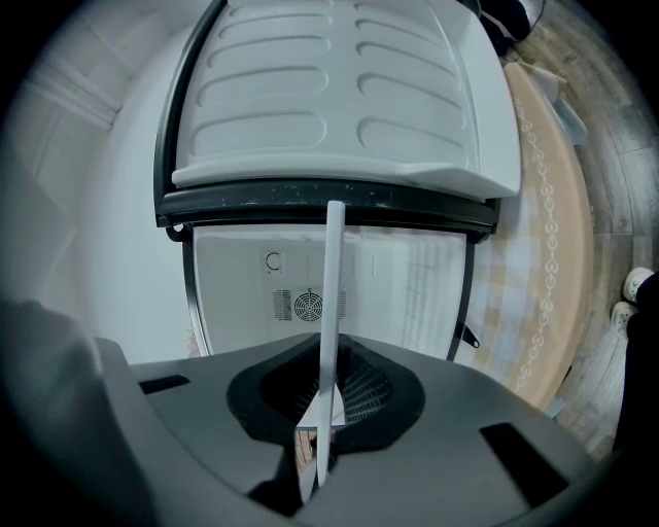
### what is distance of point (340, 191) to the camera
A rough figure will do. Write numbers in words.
five inches

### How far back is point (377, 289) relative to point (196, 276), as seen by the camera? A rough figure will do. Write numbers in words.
eleven inches

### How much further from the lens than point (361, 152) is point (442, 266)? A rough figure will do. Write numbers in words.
five inches

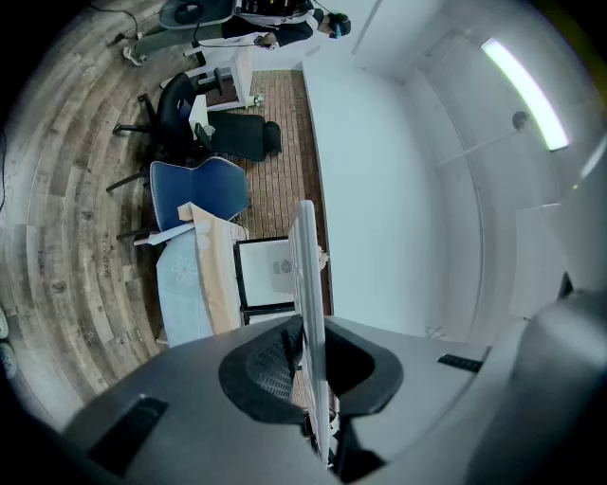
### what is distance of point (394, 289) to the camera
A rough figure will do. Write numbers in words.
fifty-two inches

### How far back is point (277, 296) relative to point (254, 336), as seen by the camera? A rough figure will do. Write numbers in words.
thirty-six inches

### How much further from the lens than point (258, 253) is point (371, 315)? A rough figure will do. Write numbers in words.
ten inches

